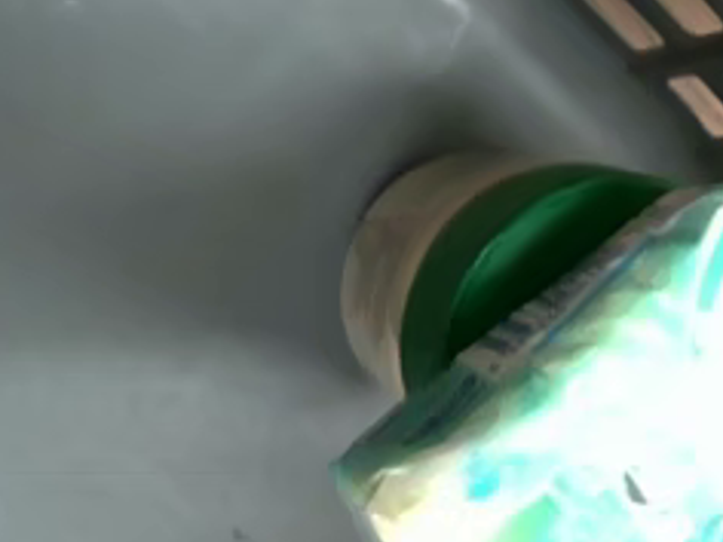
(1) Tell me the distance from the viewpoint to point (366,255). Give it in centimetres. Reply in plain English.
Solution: Along the camera's viewing axis, point (366,255) is 22.6 centimetres out.
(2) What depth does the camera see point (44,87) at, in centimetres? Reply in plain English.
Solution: Measured from the camera, point (44,87) is 22.6 centimetres away.
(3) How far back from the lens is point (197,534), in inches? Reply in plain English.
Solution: Relative to the camera, point (197,534) sits at a depth of 9.8 inches.
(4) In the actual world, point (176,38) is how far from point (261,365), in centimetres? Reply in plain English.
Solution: Straight-line distance, point (176,38) to point (261,365): 8.0 centimetres.
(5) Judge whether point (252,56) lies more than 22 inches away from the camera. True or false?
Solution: false
